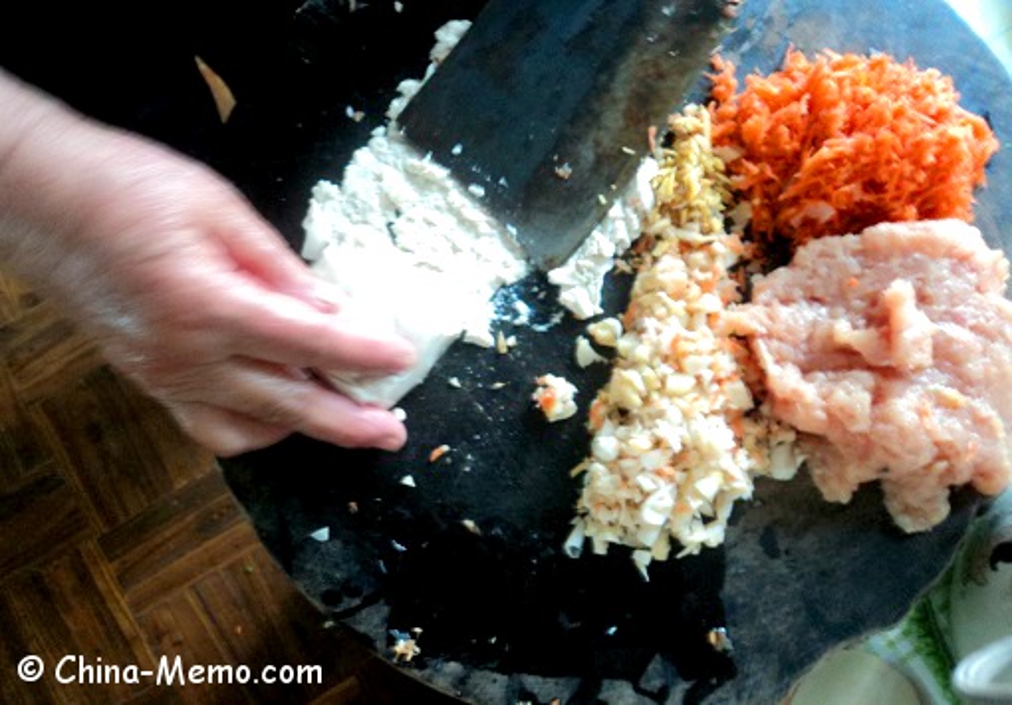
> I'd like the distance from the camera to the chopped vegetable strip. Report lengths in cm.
The chopped vegetable strip sits about 52.7 cm away.
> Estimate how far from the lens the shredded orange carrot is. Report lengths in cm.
Looks like 53.0 cm.
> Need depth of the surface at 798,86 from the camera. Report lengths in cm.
It's about 54.9 cm away.
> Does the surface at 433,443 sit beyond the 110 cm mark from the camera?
Nope
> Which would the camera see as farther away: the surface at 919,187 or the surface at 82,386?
Probably the surface at 82,386.
